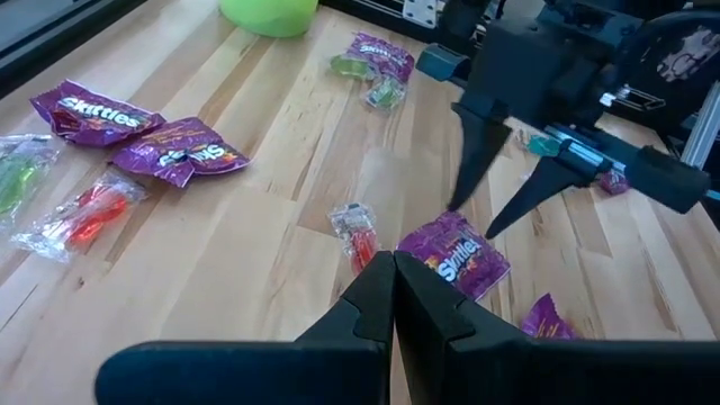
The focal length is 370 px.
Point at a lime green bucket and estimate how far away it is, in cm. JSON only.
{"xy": [278, 18], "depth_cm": 40.6}
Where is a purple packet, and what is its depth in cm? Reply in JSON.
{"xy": [446, 243], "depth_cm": 29.8}
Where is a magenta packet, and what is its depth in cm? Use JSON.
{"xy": [543, 324], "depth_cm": 27.5}
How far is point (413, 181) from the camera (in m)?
0.34
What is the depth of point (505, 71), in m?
0.21
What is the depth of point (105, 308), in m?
0.20
